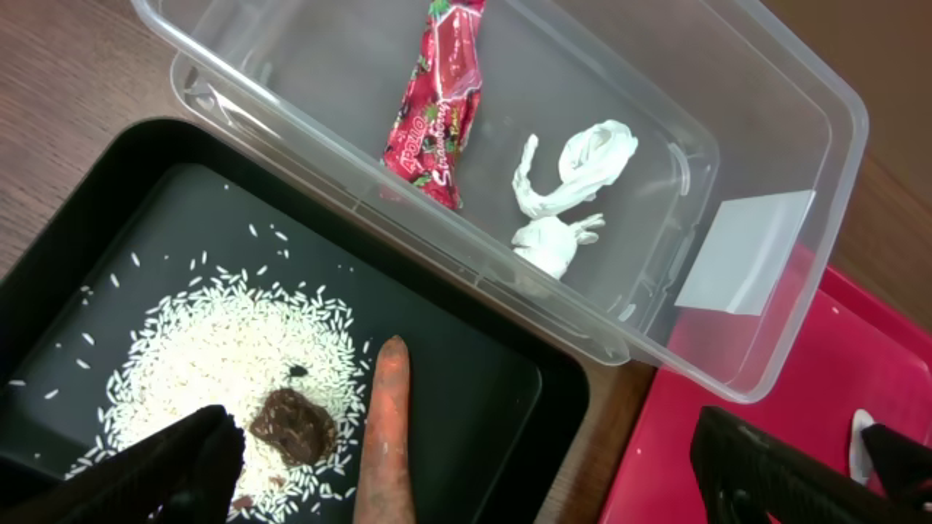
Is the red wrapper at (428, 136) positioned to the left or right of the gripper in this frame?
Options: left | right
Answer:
left
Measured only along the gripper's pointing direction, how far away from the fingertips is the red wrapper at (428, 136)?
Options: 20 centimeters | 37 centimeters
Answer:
20 centimeters
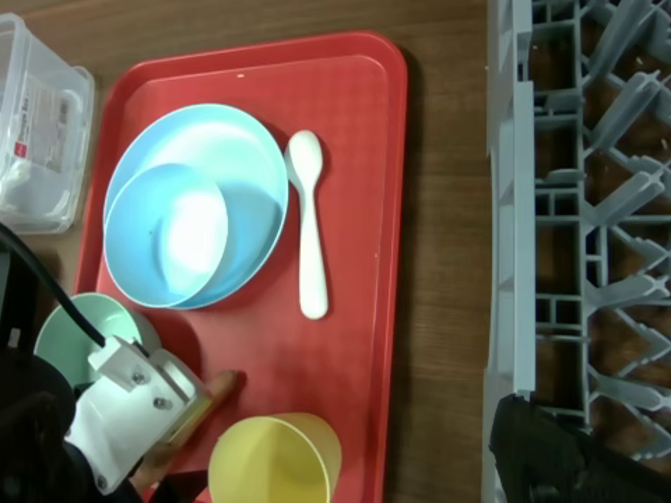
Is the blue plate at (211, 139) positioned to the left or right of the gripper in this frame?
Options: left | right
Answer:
left
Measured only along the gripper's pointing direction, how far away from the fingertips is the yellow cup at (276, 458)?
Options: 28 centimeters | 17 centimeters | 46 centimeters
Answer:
17 centimeters
